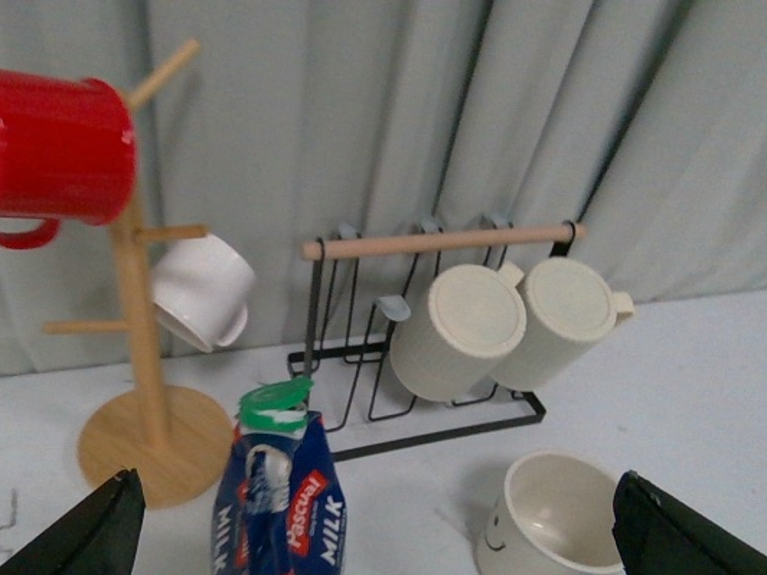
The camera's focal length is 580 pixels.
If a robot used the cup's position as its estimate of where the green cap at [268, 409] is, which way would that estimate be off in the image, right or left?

Right.

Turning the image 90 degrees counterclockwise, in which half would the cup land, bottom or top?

Top.

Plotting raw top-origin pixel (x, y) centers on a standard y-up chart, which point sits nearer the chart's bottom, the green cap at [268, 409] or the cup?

The green cap.

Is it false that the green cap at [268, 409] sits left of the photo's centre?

No.

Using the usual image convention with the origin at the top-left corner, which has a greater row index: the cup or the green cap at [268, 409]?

The cup.

